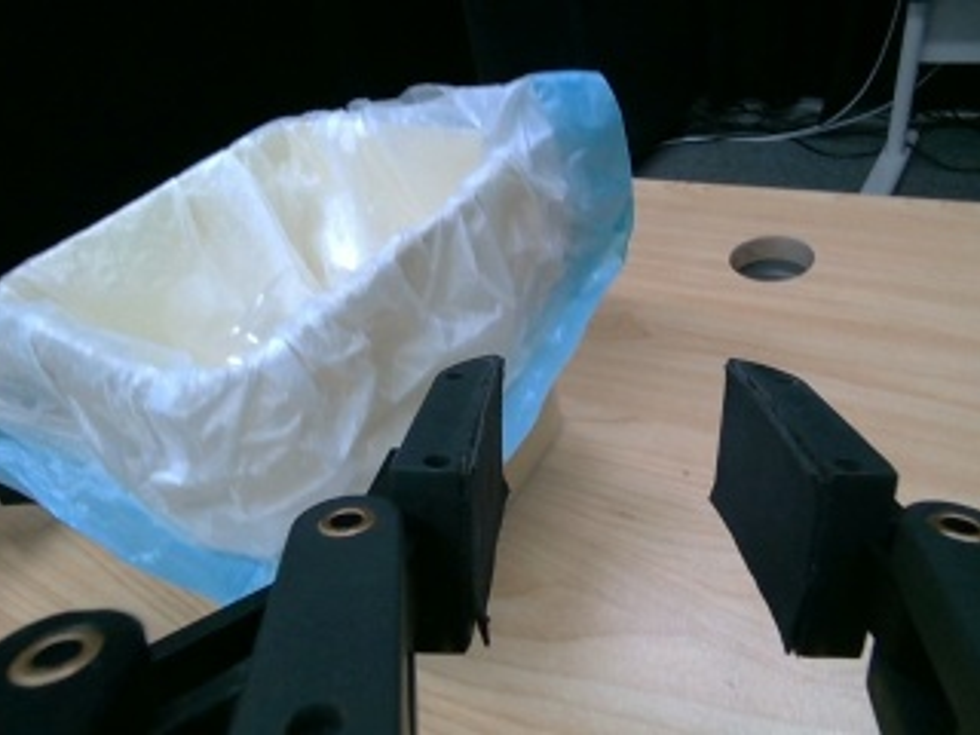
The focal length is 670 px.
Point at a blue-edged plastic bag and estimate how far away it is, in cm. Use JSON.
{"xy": [280, 365], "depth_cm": 17.5}
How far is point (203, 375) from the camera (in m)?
0.175
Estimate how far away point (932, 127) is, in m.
1.786
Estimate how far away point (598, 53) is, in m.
1.565
